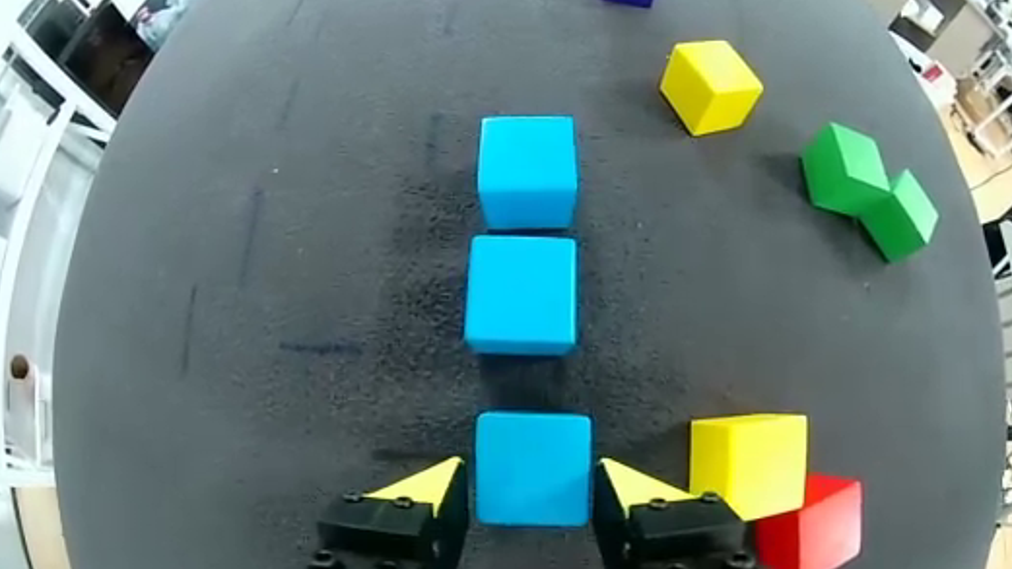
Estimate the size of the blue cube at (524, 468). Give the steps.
Physical size ≈ 2.9 cm
Edges: (476, 468), (589, 468)
Apparent size = 589 − 476 = 113 px
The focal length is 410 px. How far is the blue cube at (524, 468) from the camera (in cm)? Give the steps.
Distance from the camera = focal length × physical size / apparent size = 410 × 2.9 / 113 = 10.5 cm
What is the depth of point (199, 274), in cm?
14.5
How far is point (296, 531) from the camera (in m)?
0.121
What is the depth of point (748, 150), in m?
0.159
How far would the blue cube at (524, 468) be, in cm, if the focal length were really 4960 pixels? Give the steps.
Distance from the camera = focal length × physical size / apparent size = 4960 × 2.9 / 113 = 127.3 cm
